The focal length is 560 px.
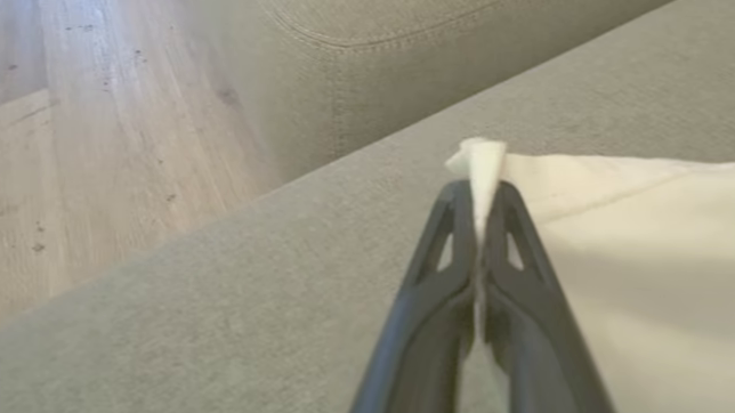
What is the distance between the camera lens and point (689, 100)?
0.245 m

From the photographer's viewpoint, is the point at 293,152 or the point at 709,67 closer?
the point at 709,67

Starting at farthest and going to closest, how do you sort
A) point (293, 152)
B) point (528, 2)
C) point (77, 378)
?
point (293, 152), point (528, 2), point (77, 378)

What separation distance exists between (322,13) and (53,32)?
87.2 centimetres

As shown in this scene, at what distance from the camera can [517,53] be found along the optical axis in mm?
407

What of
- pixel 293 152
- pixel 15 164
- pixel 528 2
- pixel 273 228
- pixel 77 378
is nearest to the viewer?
pixel 77 378

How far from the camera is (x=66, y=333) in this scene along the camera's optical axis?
247 millimetres

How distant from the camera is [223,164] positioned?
80.9 centimetres

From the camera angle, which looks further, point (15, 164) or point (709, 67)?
point (15, 164)

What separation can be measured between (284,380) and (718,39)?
28.0cm

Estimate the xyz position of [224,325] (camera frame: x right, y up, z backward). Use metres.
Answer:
(-0.052, -0.044, -0.226)

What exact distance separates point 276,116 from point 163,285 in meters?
0.231

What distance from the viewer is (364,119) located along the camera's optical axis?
0.407 m

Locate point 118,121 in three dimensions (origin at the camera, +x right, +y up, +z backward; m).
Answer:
(-0.365, 0.129, -0.898)

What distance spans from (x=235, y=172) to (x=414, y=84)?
0.451 meters

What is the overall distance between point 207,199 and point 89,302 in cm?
52.8

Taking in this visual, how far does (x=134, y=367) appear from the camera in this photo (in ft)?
0.735

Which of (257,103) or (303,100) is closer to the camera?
(303,100)

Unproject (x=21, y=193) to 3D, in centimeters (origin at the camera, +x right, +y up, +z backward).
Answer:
(-45.9, 2.1, -83.7)

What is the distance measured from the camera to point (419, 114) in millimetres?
404

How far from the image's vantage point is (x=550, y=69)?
11.76 inches

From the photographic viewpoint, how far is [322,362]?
20.4cm

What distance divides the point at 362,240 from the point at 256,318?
0.162 feet
